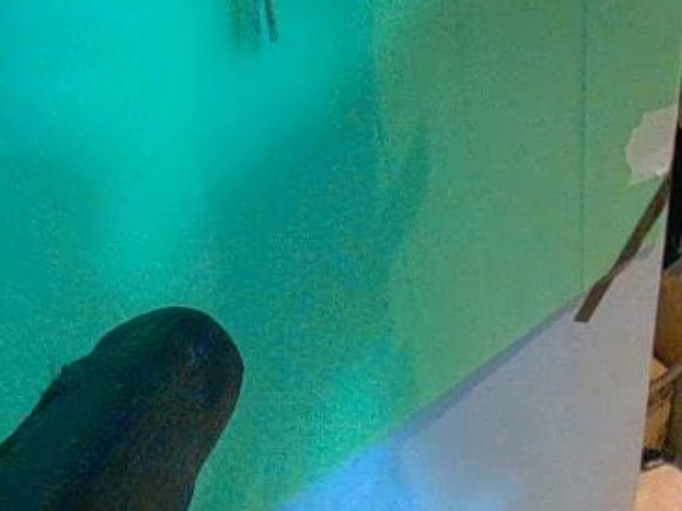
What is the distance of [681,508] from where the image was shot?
0.827 meters

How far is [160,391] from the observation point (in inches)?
3.18

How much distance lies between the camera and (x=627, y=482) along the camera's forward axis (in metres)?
0.702

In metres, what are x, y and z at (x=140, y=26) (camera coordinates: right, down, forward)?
(-0.062, -0.071, 0.242)

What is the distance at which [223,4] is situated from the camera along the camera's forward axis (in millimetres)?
253

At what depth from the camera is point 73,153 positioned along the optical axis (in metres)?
0.248

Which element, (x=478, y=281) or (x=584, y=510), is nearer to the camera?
(x=478, y=281)

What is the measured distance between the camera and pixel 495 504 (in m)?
0.555

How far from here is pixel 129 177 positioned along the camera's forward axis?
263mm

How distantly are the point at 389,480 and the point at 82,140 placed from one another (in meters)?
0.290

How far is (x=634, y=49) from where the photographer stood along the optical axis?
1.268ft

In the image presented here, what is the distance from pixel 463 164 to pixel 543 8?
7.7 centimetres

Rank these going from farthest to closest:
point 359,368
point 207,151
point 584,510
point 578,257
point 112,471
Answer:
1. point 584,510
2. point 578,257
3. point 359,368
4. point 207,151
5. point 112,471

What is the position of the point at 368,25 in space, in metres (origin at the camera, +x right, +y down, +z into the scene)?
(0.011, -0.087, 0.289)

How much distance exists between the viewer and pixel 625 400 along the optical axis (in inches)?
23.43

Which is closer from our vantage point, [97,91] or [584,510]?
[97,91]

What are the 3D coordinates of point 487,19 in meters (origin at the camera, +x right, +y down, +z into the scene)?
(0.062, -0.100, 0.321)

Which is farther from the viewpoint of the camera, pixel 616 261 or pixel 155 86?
pixel 616 261

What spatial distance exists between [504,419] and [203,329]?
434 millimetres

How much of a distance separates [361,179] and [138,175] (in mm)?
97

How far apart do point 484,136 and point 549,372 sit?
0.215 meters

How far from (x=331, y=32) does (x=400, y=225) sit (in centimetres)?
10.0

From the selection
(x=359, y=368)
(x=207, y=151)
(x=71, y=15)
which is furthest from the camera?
(x=359, y=368)
